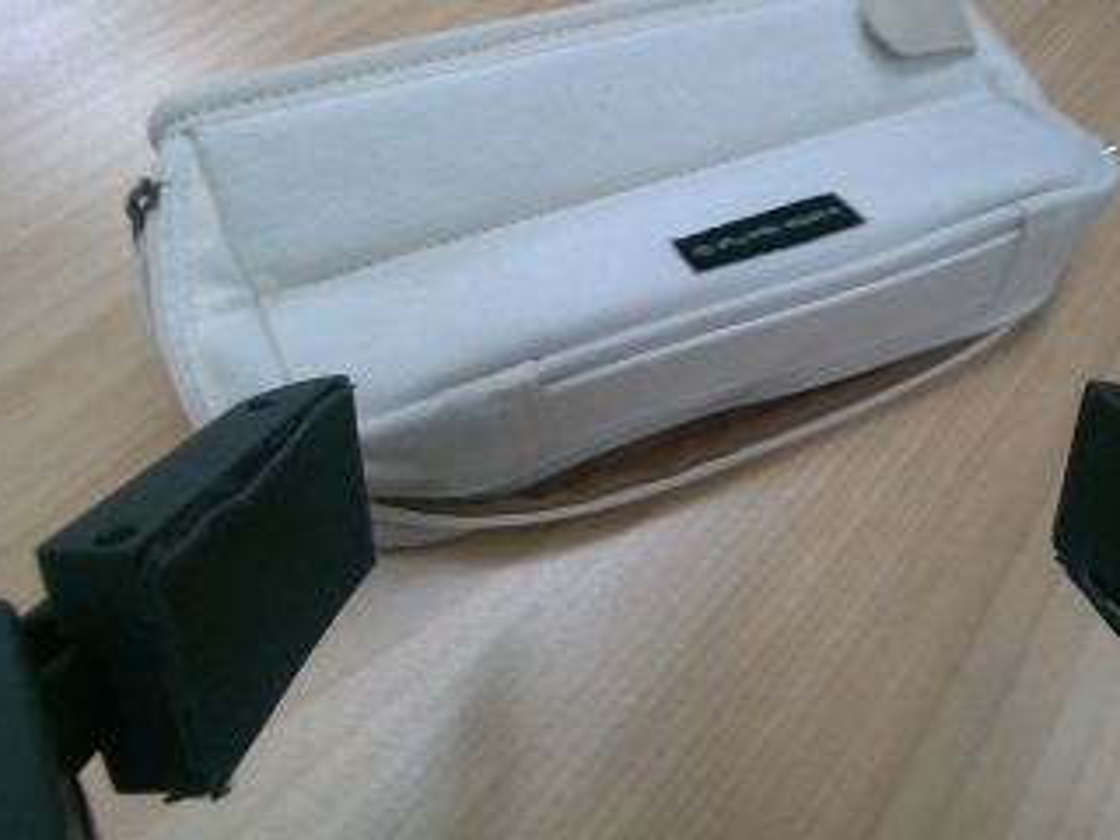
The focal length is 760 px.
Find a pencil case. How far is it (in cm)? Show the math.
Pixel: (624, 264)
Edge pixels: (161, 346), (1114, 149)
Apparent size = √((1114 - 161)² + (346 - 149)²) = 973 px
Real size ≈ 20.7 cm
Depth = focal length · real size / apparent size = 760 · 20.7 / 973 = 16.2 cm
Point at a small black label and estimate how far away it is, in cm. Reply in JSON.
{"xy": [768, 229], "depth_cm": 15.6}
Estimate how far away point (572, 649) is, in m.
0.158
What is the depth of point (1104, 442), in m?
0.086
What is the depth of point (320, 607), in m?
0.083
